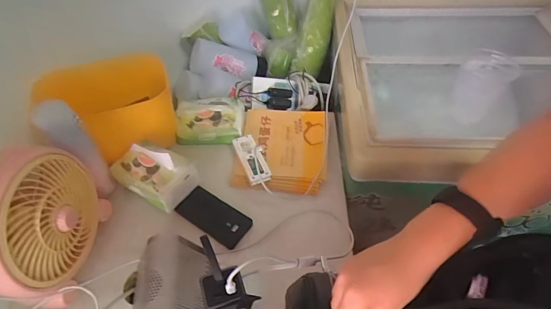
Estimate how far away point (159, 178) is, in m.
0.624
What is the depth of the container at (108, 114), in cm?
74.7
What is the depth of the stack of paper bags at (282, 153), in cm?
75.8
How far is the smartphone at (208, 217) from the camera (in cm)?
65.4
